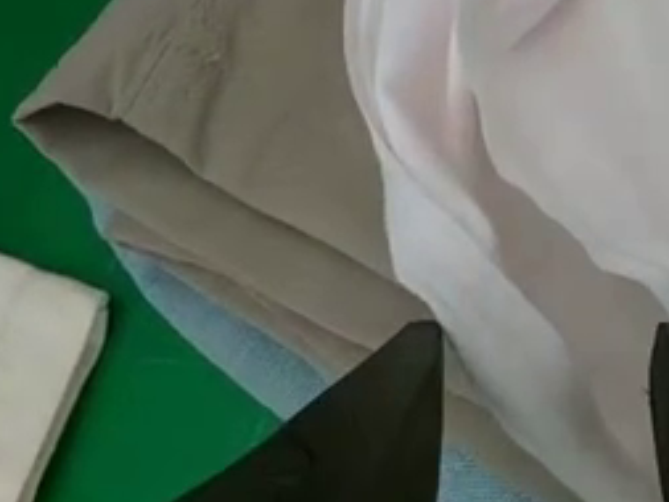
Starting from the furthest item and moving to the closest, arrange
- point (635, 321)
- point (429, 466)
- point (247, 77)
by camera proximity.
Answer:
point (247, 77) → point (635, 321) → point (429, 466)

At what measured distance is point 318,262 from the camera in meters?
0.16

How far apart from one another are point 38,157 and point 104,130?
100 millimetres

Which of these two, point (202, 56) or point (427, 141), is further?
point (202, 56)

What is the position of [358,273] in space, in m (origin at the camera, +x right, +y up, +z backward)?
(0.005, -0.004, -0.156)

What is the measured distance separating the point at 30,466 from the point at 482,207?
0.530 ft

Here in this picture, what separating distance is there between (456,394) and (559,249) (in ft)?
0.10

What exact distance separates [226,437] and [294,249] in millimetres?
87

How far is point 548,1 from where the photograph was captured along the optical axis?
0.447ft

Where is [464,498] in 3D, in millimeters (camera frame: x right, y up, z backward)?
(25, -46, -161)

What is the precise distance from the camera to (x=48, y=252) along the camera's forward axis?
0.26 metres

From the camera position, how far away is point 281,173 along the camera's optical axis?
0.17m

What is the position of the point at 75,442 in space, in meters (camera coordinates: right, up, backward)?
(-0.069, -0.052, -0.246)

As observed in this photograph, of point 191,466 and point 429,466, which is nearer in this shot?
point 429,466

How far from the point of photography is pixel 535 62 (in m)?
0.14

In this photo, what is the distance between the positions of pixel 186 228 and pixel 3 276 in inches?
4.21

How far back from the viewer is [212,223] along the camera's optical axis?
172 mm

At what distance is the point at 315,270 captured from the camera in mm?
161

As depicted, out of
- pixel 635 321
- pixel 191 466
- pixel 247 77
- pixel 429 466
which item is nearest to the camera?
pixel 429 466

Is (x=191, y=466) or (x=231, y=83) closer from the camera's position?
(x=231, y=83)

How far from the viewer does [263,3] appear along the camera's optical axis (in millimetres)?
174

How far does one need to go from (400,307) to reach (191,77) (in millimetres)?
62

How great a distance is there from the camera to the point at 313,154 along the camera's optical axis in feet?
0.54
